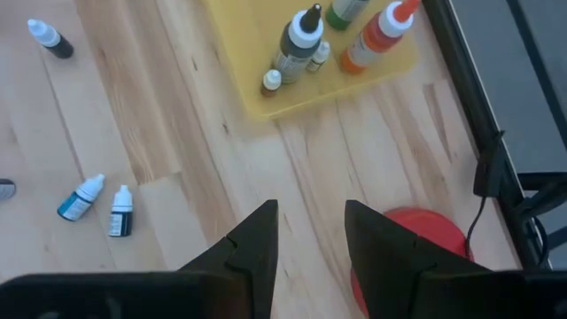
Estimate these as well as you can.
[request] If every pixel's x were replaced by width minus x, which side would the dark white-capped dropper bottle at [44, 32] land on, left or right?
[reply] Right.
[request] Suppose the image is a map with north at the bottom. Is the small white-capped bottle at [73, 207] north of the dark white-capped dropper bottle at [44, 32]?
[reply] Yes.
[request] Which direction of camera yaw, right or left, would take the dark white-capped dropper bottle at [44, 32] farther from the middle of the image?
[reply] Right.
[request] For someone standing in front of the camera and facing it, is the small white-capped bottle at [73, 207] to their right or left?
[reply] Right.
